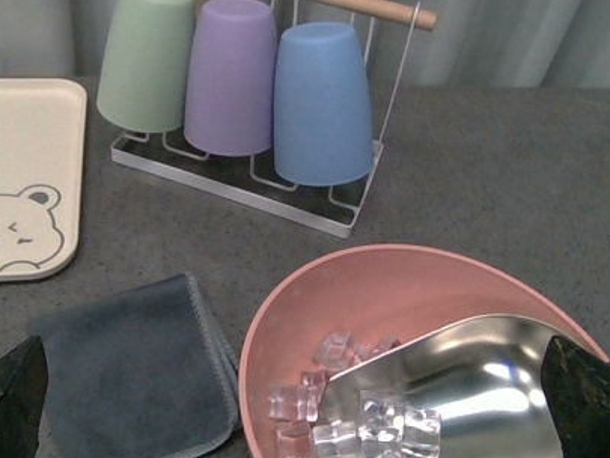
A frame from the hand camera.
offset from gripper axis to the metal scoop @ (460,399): right: 11.3 cm, then down: 17.6 cm
